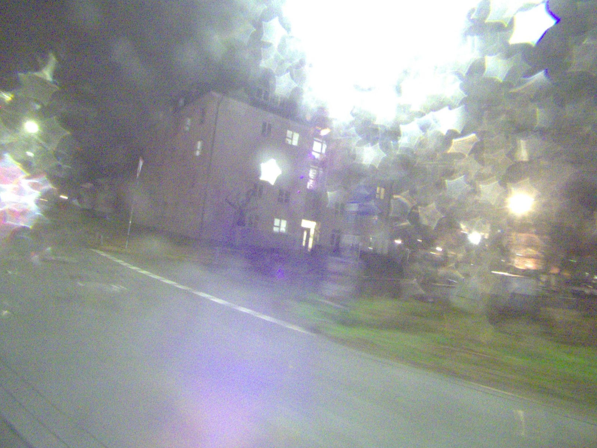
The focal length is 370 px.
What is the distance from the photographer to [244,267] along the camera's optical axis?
1570 cm

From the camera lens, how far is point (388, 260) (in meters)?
30.7

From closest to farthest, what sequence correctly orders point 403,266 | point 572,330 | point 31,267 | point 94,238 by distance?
point 31,267, point 572,330, point 94,238, point 403,266

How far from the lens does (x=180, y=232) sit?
3300cm

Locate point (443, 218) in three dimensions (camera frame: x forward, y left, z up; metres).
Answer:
(74.84, -28.95, 1.01)

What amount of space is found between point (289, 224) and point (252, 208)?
14.2 feet

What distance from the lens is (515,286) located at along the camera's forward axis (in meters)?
12.0

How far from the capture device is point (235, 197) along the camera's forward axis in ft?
104

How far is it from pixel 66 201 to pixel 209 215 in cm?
1437

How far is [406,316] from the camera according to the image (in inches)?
344

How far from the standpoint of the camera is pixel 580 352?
275 inches

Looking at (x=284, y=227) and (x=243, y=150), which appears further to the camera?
(x=284, y=227)

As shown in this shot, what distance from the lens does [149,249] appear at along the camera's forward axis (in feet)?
51.0

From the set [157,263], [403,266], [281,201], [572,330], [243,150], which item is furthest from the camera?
[281,201]

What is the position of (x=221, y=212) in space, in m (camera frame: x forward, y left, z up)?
(31.01, 6.53, 0.97)

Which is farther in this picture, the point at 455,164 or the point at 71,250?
the point at 71,250

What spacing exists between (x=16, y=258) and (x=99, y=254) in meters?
3.42

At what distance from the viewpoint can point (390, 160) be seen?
715cm

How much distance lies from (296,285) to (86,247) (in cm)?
816

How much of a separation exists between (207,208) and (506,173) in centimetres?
2512

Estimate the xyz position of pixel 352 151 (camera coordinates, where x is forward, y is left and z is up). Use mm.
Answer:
(6573, -949, 1235)

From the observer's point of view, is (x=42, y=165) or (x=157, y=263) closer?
(x=157, y=263)

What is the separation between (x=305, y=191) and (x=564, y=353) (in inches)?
1190
